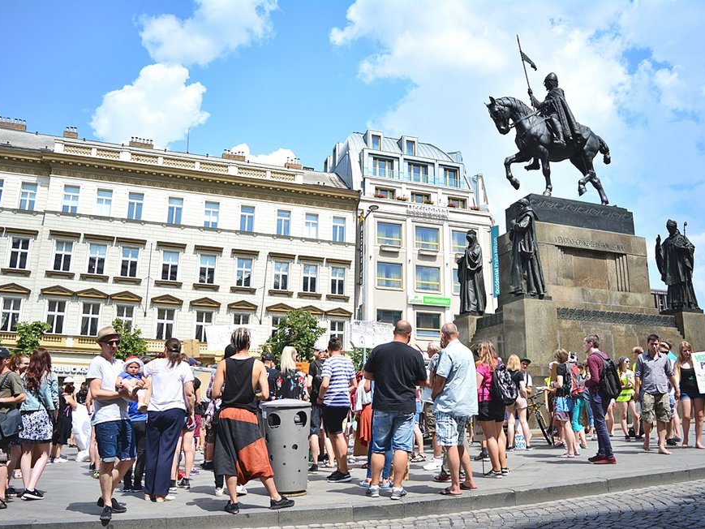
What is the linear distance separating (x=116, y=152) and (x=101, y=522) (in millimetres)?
40633

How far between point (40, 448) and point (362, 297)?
1544 inches

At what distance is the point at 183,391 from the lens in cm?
694

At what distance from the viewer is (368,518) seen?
19.8 feet

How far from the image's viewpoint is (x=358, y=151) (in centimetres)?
5487

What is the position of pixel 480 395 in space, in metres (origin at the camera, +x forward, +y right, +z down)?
(7.95, 1.75, 1.79)

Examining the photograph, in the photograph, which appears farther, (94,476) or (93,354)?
(93,354)

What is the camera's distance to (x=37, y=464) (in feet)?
23.9

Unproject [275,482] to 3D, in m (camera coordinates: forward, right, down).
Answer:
(6.93, -0.92, 2.59)

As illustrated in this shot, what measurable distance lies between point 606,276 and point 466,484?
10.5 m

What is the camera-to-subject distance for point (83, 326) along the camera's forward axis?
38.5 metres

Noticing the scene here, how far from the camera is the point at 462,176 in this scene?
2231 inches

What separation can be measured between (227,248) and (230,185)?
16.0ft

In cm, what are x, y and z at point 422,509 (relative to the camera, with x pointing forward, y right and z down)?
(623, 75, 263)

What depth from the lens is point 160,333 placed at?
130ft

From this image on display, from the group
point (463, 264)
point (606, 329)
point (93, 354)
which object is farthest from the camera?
point (93, 354)

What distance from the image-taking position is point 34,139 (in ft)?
147

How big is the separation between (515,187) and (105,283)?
31412mm

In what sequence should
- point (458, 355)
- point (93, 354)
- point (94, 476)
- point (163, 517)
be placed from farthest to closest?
point (93, 354) > point (94, 476) > point (458, 355) > point (163, 517)

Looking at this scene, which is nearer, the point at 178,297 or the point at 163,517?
the point at 163,517

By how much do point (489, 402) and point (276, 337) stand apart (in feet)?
101

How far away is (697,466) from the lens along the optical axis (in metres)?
7.73

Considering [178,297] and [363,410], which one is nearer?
[363,410]
